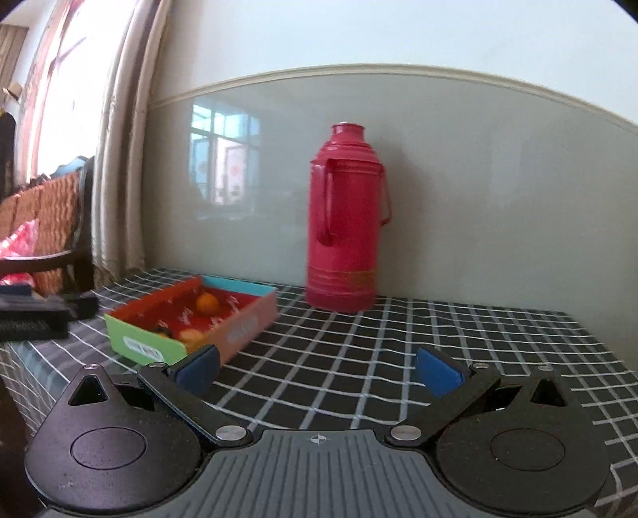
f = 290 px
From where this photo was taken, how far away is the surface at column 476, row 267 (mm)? I'd say 615 mm.
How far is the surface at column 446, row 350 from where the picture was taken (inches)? Maybe 16.4 in.
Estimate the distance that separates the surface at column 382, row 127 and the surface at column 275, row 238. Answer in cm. It comes to 37.5 cm.
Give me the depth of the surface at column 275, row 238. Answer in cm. 74.3 cm, roughly.
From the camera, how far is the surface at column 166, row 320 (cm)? Its depth is about 46.2 cm.
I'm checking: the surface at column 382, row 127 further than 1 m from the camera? No.
